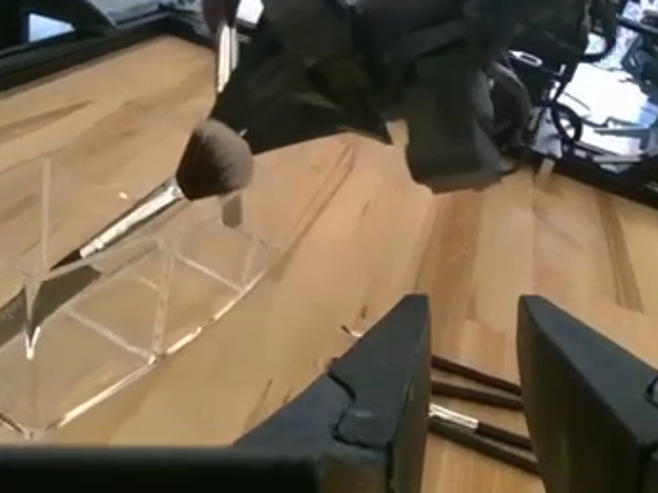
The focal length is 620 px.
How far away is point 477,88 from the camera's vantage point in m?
0.264

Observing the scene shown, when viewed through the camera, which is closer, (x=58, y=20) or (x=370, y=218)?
(x=370, y=218)

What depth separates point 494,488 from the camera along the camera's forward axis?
276 mm

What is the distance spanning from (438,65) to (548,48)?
349 millimetres

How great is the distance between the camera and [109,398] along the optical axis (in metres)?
0.278

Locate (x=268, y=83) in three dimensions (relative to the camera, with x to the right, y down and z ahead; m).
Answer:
(-0.025, -0.071, 0.270)

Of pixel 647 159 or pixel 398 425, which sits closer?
pixel 398 425

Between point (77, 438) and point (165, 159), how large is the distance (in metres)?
0.235

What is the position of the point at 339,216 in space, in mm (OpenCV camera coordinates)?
(9, -21, 439)

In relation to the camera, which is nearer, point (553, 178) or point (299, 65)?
point (299, 65)

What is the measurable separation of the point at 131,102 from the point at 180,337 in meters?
0.265

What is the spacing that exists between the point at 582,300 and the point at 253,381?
244mm

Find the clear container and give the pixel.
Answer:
[37,299]

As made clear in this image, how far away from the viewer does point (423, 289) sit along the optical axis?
1.283ft

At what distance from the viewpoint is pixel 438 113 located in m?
0.260

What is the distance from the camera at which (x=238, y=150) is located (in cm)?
26.7

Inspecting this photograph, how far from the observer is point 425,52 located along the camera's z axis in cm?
25.8

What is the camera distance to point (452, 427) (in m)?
0.296
